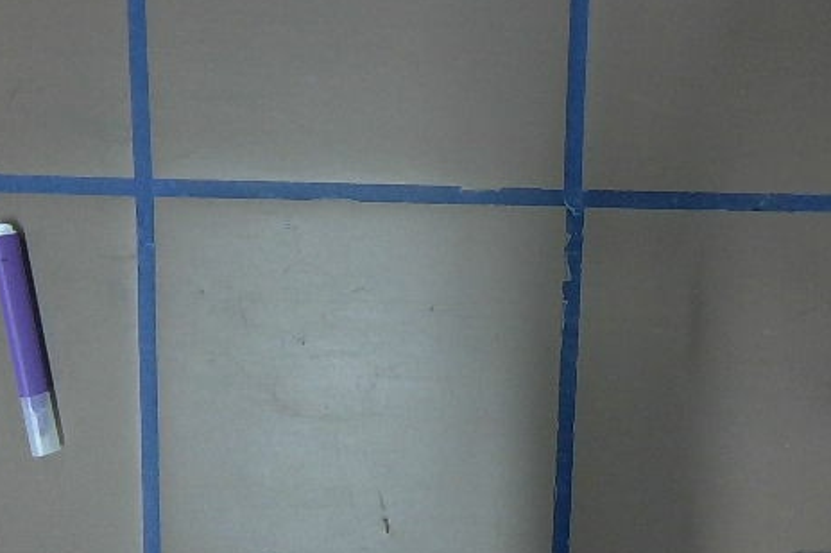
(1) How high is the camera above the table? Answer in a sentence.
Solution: The camera is 18.3 in above the table.
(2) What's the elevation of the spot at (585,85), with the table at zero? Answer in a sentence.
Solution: Relative to the table, the height of the spot at (585,85) is 0.0 in.
